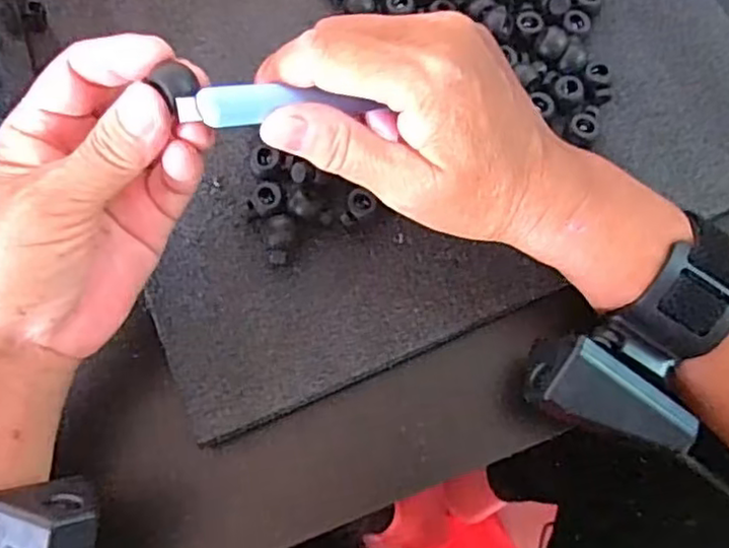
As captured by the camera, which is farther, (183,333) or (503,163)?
(183,333)

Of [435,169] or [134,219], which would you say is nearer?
[435,169]

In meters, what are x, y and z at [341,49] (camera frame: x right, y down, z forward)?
(-0.008, -0.077, 0.231)

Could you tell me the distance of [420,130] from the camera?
0.241 m

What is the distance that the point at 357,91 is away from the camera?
9.38 inches

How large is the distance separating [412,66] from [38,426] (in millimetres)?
191

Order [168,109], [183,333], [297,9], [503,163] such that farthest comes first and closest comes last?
[297,9], [183,333], [503,163], [168,109]

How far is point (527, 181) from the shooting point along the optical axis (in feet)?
0.836

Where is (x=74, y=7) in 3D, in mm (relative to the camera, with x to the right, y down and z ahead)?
(-154, -142, 358)

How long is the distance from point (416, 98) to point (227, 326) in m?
0.142

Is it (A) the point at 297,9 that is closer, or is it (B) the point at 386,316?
(B) the point at 386,316

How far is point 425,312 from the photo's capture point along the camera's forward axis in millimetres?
315

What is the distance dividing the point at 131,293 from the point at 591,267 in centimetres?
18.2

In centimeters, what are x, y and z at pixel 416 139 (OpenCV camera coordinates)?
(1.9, -4.9, 24.3)

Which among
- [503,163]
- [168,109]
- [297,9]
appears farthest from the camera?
[297,9]

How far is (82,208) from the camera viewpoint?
0.765 feet

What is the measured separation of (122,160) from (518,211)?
145 mm

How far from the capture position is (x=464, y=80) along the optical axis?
0.772 ft

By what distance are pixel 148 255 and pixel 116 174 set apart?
5.0 cm

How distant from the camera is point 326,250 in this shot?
326mm

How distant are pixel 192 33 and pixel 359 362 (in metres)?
0.196

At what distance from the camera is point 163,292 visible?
318 millimetres

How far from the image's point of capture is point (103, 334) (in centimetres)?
27.0
